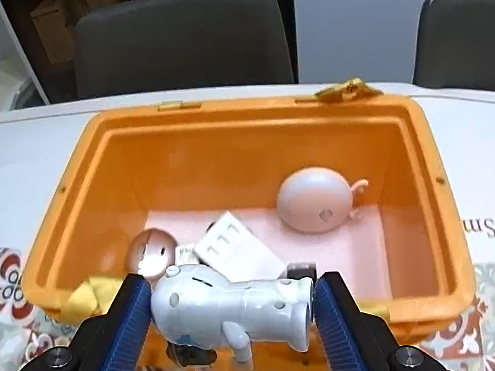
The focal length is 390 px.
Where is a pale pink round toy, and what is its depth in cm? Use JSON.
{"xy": [318, 203], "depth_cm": 34.4}
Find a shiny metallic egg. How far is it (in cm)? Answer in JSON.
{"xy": [152, 252], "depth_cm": 36.2}
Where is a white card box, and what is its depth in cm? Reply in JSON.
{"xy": [236, 249], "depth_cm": 34.1}
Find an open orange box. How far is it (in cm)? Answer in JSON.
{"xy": [448, 205], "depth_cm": 22.9}
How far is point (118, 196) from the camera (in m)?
0.362
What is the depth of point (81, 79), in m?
0.659
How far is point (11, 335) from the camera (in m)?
0.363
